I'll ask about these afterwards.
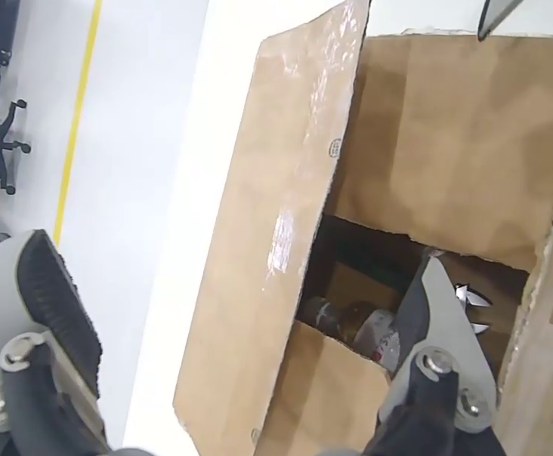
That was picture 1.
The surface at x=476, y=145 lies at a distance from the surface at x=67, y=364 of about 0.21 m.
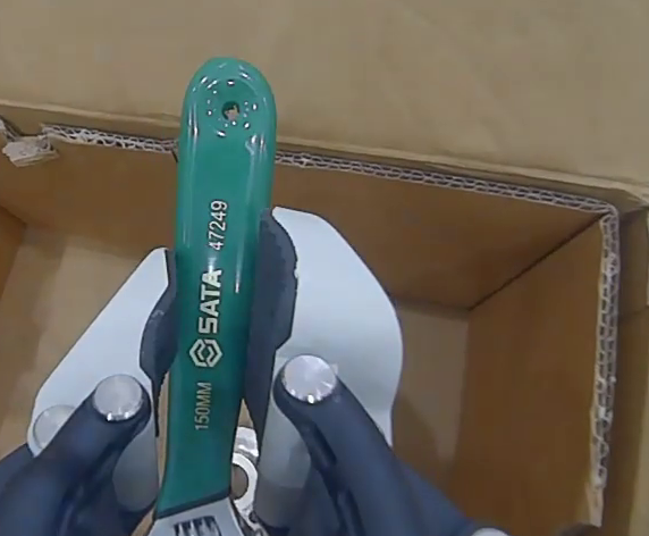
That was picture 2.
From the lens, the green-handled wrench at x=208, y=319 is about 0.13 m away.
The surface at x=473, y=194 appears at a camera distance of 0.19 m.
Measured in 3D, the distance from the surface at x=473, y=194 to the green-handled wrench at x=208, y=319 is 0.10 m.
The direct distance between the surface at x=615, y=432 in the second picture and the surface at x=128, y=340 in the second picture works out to 0.14 m.
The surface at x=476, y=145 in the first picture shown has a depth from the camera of 0.20 m.
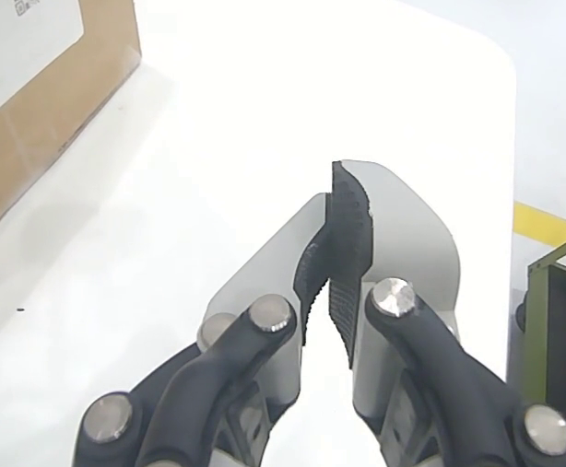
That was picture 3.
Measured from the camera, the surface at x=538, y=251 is 1.08 m away.
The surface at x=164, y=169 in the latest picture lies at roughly 0.32 m from the camera.
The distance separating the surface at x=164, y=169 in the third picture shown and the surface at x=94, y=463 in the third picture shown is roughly 0.26 m.
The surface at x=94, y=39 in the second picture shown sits 0.17 m from the camera.
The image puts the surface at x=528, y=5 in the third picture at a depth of 1.56 m.
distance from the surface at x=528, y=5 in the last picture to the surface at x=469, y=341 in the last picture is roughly 1.80 m
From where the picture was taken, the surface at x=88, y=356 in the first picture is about 0.10 m away.
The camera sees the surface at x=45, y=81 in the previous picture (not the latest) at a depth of 0.18 m.
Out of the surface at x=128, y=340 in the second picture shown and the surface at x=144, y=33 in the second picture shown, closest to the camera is the surface at x=128, y=340 in the second picture shown.
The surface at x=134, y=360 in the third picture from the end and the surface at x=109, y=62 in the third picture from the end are 1.53 m apart.
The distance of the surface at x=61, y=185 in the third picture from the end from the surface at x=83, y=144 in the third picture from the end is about 0.31 m.
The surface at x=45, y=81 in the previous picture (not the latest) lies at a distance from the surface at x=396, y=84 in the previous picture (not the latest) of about 0.12 m.
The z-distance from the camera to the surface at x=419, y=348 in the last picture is 0.08 m.
